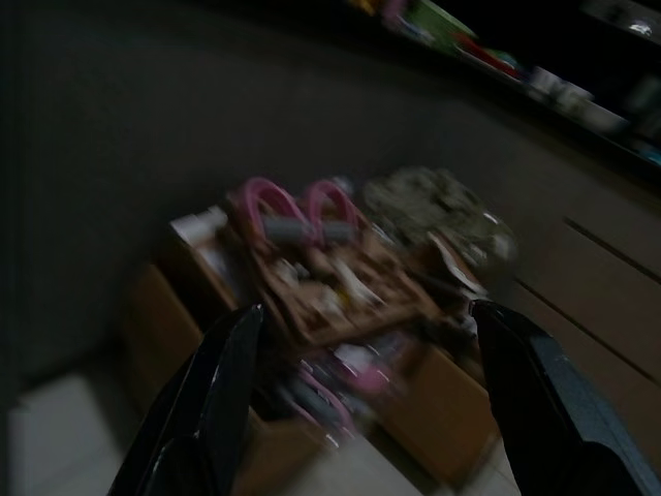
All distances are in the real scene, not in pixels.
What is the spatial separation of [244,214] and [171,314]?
19.6 cm

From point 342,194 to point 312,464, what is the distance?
1.835 ft

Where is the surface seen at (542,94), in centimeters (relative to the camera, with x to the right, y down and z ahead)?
(61.4, -42.3, 120.4)

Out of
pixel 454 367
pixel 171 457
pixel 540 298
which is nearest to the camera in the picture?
pixel 171 457

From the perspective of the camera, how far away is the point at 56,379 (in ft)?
2.69

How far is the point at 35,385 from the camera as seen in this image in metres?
0.79

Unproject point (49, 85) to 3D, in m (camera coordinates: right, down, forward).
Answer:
(-0.297, -0.166, 0.446)

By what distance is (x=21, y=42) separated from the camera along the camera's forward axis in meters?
0.41

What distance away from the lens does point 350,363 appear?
603mm

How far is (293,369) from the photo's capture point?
1.988 ft

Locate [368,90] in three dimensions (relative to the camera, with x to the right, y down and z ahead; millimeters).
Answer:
(85, -328, 912)

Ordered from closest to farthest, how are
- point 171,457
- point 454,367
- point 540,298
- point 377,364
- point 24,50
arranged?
point 171,457
point 24,50
point 377,364
point 454,367
point 540,298

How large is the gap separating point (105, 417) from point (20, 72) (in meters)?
0.65

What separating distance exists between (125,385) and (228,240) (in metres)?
0.44

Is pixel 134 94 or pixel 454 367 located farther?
pixel 454 367

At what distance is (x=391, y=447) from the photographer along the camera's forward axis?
970mm

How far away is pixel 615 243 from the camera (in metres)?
1.05

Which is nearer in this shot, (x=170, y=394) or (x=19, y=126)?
(x=170, y=394)

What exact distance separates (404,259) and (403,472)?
1.557ft

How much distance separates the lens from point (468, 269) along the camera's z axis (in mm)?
976

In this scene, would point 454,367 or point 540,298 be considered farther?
point 540,298

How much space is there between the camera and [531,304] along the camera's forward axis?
3.950ft

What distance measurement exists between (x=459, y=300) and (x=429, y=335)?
9.7cm
